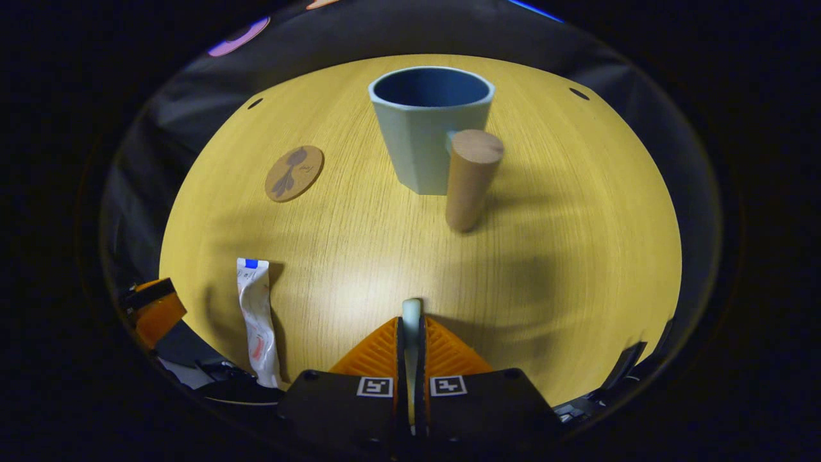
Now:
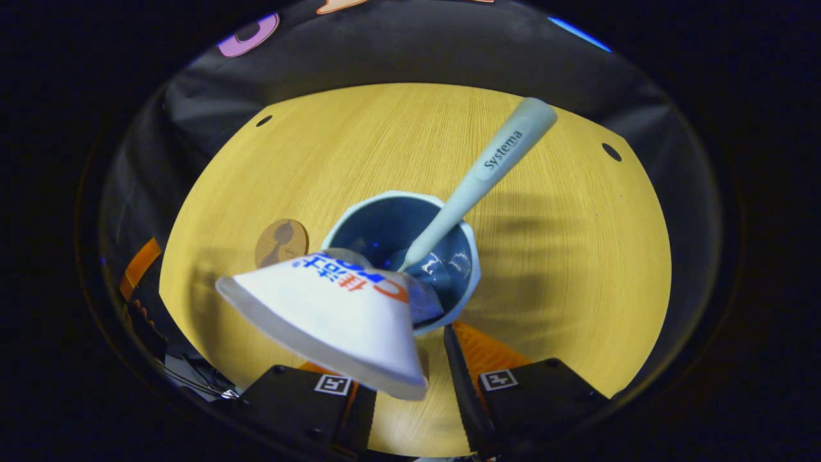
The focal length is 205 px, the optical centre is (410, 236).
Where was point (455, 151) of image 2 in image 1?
hidden
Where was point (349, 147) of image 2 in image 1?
[351, 98]
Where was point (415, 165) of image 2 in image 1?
hidden
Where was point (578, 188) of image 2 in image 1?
[553, 113]
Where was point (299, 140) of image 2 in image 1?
[300, 104]
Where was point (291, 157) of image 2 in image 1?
[295, 115]
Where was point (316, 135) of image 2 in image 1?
[316, 97]
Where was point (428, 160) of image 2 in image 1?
hidden
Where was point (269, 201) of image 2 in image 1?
[279, 147]
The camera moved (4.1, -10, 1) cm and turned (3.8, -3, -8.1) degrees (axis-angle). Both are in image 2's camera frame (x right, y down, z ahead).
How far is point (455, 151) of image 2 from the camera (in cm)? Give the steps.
Same point in image 1: hidden, so can't triangulate
Depth by eye: about 23.8 cm
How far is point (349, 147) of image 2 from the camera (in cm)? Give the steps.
Same point in image 1: (351, 98)
Lens distortion: too large to triangulate
Depth by eye: about 26.1 cm
